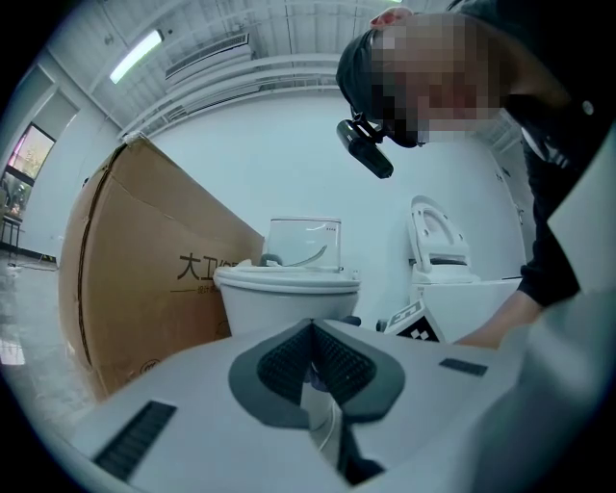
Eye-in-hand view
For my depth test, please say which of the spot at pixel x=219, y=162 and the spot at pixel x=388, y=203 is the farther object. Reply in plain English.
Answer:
Looks like the spot at pixel x=219, y=162.
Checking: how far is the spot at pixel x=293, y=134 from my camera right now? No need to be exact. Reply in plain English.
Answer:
About 44 inches from the camera.
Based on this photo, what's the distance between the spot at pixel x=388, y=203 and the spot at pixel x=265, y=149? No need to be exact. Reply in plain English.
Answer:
It's about 43 inches.
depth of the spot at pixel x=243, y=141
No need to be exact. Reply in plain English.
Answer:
45 inches.
